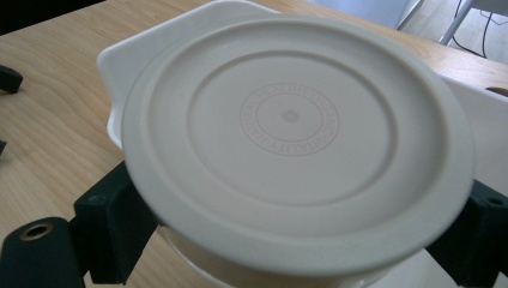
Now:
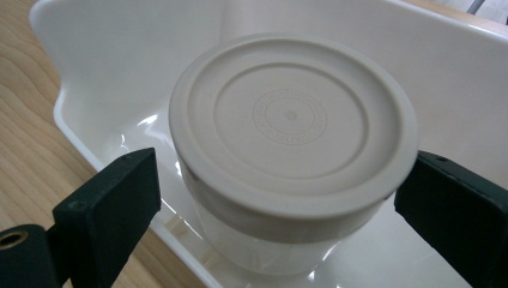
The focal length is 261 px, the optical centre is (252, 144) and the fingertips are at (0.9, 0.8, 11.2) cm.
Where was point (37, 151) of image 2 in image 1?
[80, 162]
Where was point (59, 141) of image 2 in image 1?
[97, 153]
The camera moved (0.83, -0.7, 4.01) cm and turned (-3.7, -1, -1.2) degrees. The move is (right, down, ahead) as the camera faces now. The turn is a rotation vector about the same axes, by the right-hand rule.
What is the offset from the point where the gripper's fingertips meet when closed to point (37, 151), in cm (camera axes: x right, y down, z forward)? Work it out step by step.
Match in image 1: (80, 162)
Lens distortion: small
Corrected for the turn = (80, 162) rotated by (3.7, 1, 1.2) degrees = (87, 142)
Shift in x = 87 - 37 = 50 px
Pixels from centre = 87 - 252 = -165 px
Depth = (focal length · move right - pixels from centre · move ahead) / shift = (261 · 0.83 - (-165) · 4.01) / 50 = (216.63 - (-661.65)) / 50 = 878.28 / 50 = 17.6 cm
Right of the camera ≈ -14.7 cm
Down from the camera ≈ 0.5 cm
From the fingertips = (right, down, depth) - fingertips = (-14.7, 0.5, 17.6) - (0.9, 0.8, 11.2) = (-15.6, -0.3, 6.4) cm
Is that point where the fingertips would close? no
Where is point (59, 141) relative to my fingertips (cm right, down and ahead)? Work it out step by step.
Match in image 1: (97, 153)
Lens distortion: small
Corrected for the turn = (97, 153) rotated by (3.7, 1, 1.2) degrees = (103, 133)
Shift in x = 103 - 59 = 44 px
Pixels from centre = 103 - 252 = -149 px
Depth = (focal length · move right - pixels from centre · move ahead) / shift = (261 · 0.83 - (-149) · 4.01) / 44 = (216.63 - (-597.49)) / 44 = 814.12 / 44 = 18.5 cm
Right of the camera ≈ -13.9 cm
Down from the camera ≈ -0.3 cm
From the fingertips = (right, down, depth) - fingertips = (-13.9, -0.3, 18.5) - (0.9, 0.8, 11.2) = (-14.8, -1.1, 7.3) cm
Is that point where the fingertips would close? no
